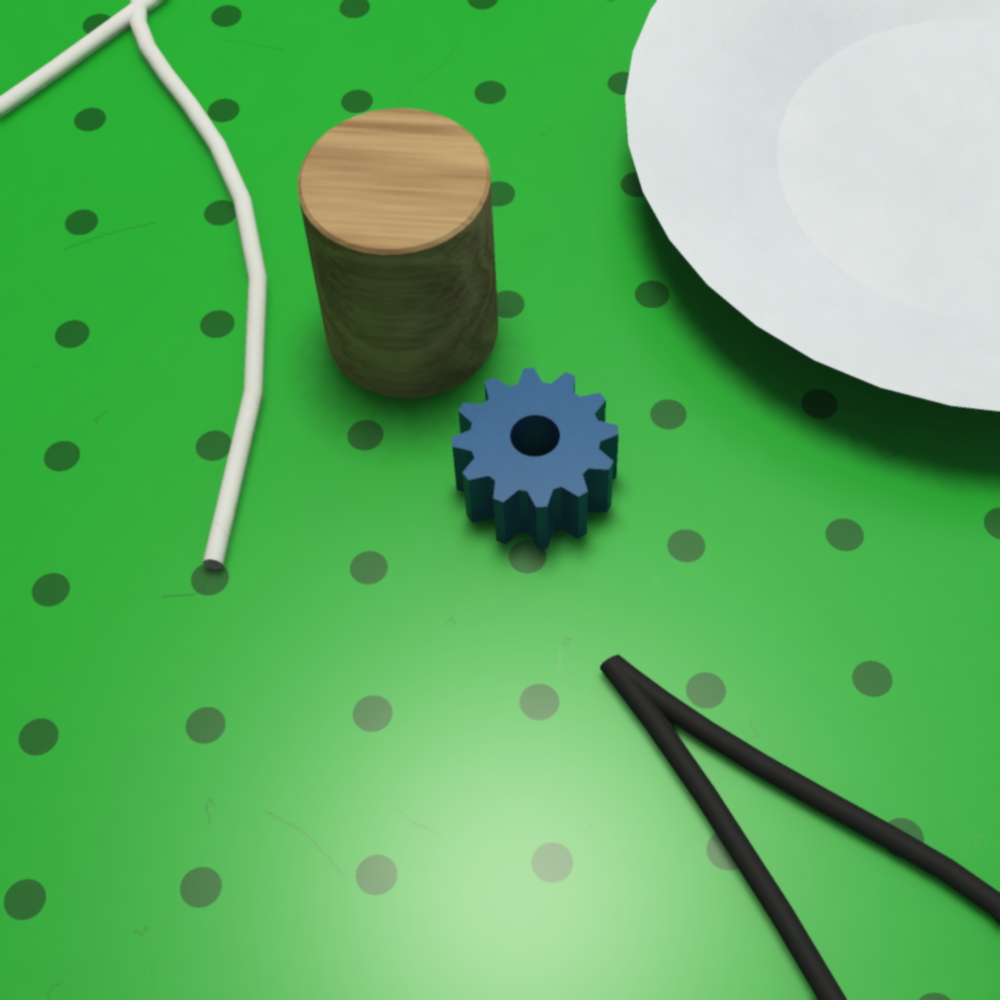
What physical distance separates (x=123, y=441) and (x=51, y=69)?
0.374 ft

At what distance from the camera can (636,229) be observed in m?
0.408

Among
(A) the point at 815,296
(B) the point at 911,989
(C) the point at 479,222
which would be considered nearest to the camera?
(B) the point at 911,989

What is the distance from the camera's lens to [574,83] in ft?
1.422

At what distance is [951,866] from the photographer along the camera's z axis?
0.321 meters

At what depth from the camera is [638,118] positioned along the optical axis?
397 millimetres

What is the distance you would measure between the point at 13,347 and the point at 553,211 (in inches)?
5.10

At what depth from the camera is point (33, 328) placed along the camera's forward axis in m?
0.399

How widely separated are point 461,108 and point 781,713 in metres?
0.177

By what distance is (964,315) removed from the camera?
1.270ft

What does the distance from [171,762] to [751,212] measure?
7.06 inches

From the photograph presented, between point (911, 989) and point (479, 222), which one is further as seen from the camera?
point (479, 222)

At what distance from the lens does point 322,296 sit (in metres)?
0.370

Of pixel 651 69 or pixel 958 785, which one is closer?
pixel 958 785

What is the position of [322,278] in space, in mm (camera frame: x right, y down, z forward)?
(-37, -46, 361)

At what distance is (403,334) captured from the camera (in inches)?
14.34

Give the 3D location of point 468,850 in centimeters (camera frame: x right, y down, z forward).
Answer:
(-0.6, 6.7, 33.0)

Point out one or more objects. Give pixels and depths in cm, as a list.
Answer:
- cylinder (402, 250): 34.2 cm
